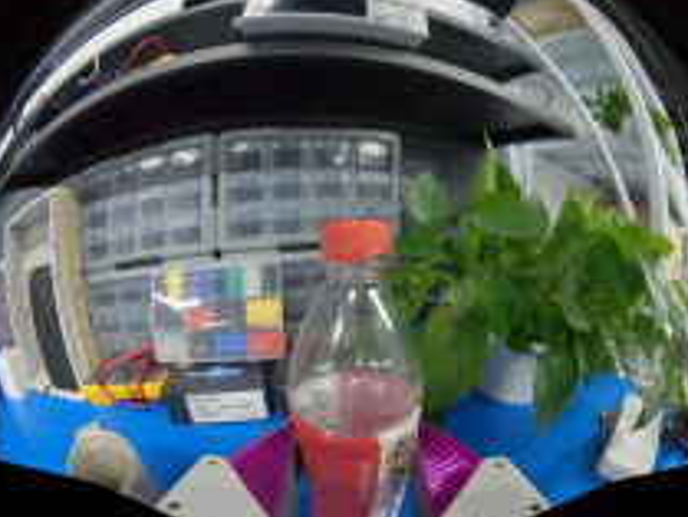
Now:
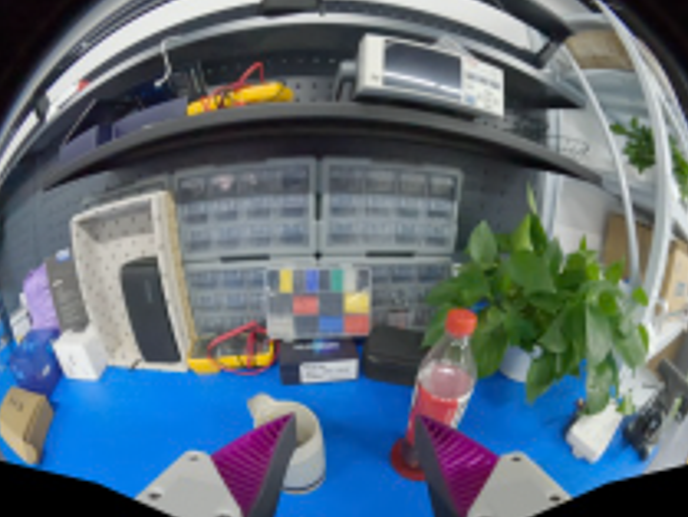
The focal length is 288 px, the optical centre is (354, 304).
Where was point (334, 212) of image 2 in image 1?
[233, 196]
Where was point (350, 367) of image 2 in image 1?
[254, 401]
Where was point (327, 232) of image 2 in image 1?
[226, 221]
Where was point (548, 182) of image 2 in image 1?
[513, 164]
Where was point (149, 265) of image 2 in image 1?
[46, 269]
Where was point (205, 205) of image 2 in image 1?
[103, 203]
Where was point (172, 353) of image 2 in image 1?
[69, 377]
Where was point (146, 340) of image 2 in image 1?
[51, 361]
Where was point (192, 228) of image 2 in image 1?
[92, 232]
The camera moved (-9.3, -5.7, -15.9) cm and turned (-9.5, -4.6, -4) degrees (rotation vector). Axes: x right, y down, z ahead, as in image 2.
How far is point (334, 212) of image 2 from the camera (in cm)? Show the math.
Same point in image 1: (233, 196)
Lens distortion: too large to triangulate
Estimated depth ~ 50.3 cm
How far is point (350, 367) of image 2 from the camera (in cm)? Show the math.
Same point in image 1: (254, 401)
Lens distortion: too large to triangulate
Estimated depth ~ 50.1 cm
